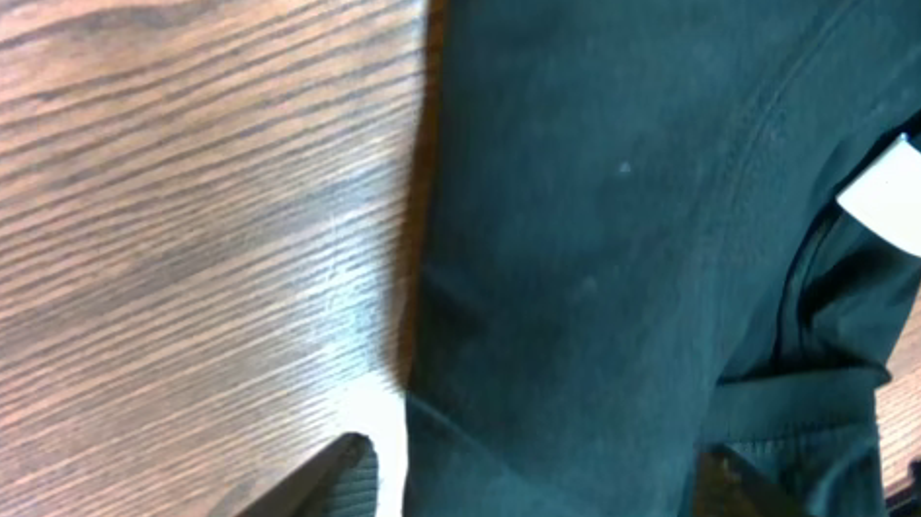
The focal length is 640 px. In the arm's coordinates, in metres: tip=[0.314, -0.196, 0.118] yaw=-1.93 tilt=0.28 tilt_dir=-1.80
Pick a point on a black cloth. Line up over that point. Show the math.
Black cloth: pixel (707, 38)
Where the gripper would land: (438, 211)
Error right in the picture ≈ 0.079 m
Error up in the picture ≈ 0.050 m
Picture right, in the arm's axes = (cos(yaw), sin(yaw)) = (cos(-1.93), sin(-1.93)) = (-0.352, -0.936)
Picture up, in the arm's axes = (-sin(yaw), cos(yaw)) = (0.936, -0.352)
Move = error right * picture right + error up * picture up = 0.079 * (-0.352, -0.936) + 0.050 * (0.936, -0.352) = (0.019, -0.092) m
New position = tip + move = (0.314, -0.196) + (0.019, -0.092) = (0.333, -0.288) m
Distance to move = sqrt(0.019^2 + (-0.092)^2) = 0.094 m
Lined up before moving (within 0.02 m)? 0.094 >= 0.02, so no
